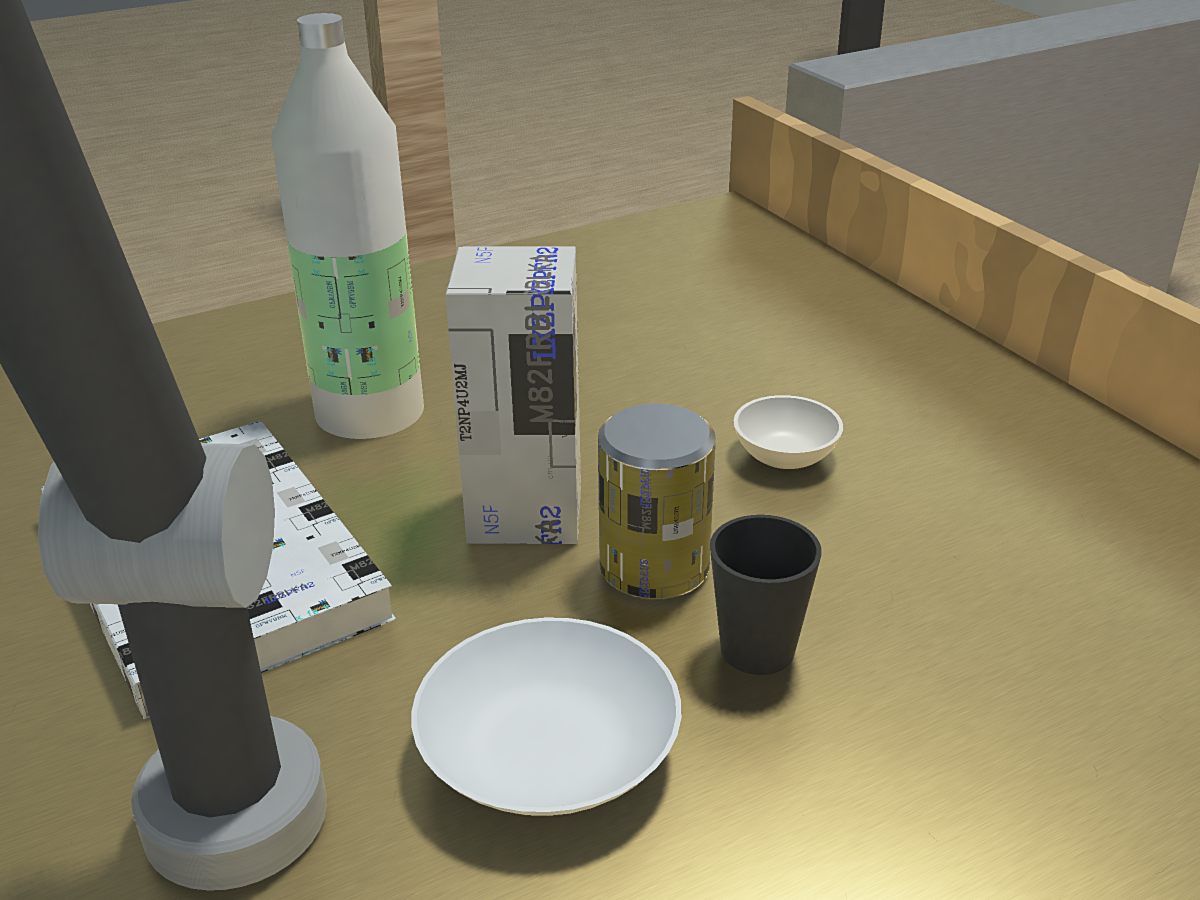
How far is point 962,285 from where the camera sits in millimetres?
1133

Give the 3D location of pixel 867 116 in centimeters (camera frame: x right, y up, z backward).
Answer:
(38.3, 47.7, -180.6)

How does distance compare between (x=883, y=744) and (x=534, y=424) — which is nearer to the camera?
(x=883, y=744)

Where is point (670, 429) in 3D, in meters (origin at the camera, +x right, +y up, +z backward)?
(0.044, 0.013, -0.793)

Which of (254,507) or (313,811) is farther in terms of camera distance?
(313,811)

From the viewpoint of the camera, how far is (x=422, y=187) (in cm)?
245.8

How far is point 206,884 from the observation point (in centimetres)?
63.1

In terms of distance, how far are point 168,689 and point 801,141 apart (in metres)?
0.912

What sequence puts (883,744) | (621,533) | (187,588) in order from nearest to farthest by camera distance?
(187,588), (883,744), (621,533)

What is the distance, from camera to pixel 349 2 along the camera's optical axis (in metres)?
4.781

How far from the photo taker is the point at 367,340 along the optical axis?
3.105 feet

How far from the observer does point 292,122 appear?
34.21 inches

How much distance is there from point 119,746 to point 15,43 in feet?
1.512

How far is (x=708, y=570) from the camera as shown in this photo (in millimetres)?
840

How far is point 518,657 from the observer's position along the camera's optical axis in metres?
0.754

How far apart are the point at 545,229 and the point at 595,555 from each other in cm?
218.9

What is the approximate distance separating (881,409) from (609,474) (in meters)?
0.328

